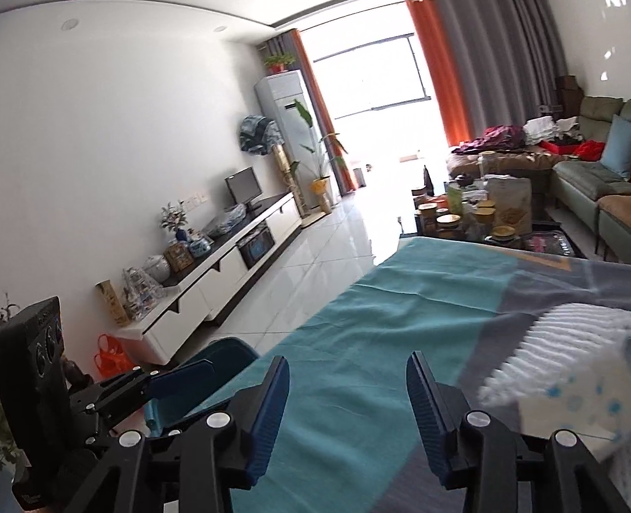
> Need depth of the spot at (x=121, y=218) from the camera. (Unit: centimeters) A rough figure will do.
The depth is 177 cm.
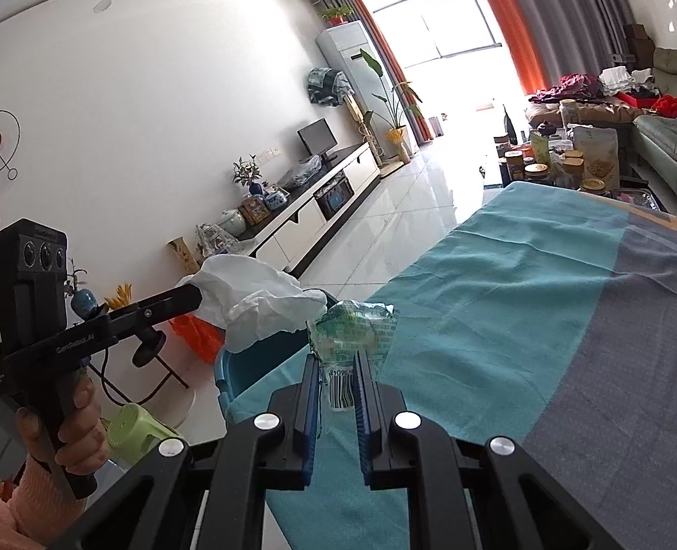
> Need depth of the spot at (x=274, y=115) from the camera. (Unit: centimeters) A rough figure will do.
The depth is 241 cm.
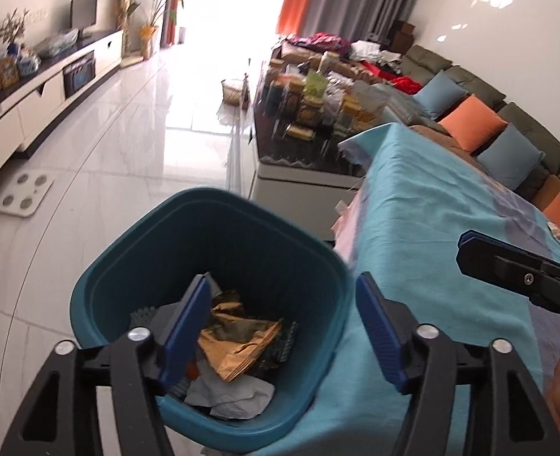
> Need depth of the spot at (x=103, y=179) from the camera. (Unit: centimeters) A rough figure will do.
The depth is 113 cm.
